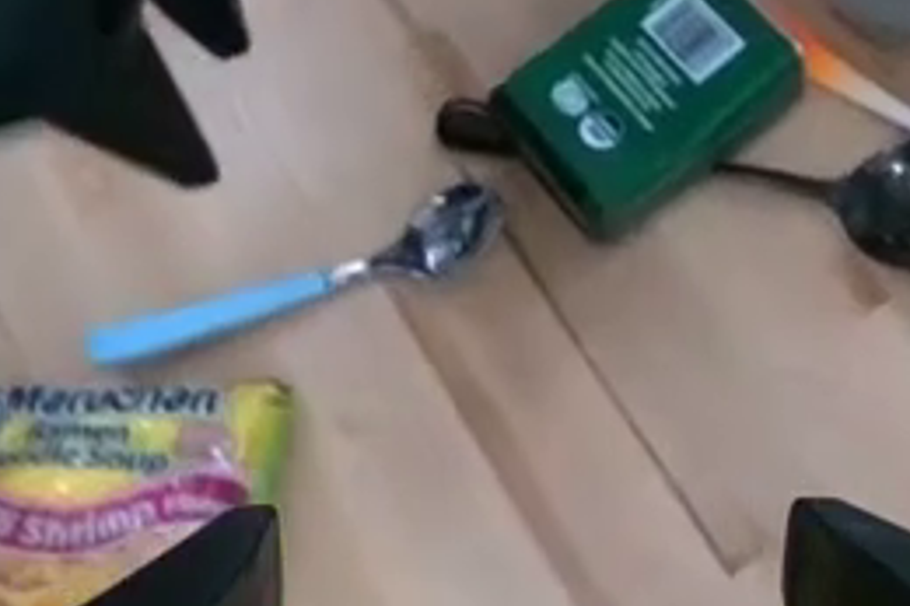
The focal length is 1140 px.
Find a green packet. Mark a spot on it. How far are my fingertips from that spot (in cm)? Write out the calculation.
Where the fingertips would meet: at (561, 566), depth ≈ 10.9 cm
Green packet: at (649, 71), depth ≈ 35.1 cm
Ahead = object depth − fingertip depth = 35.1 − 10.9 = 24.2 cm
Right of the fingertips ≈ 5.1 cm
Down from the fingertips ≈ -11.1 cm
Total distance = √(ahead² + right² + down²) = √(24.2² + 5.1² + (-11.1)²) = 27.1 cm
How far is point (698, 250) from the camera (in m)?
0.366
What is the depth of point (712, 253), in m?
0.364
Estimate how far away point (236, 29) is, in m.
0.331
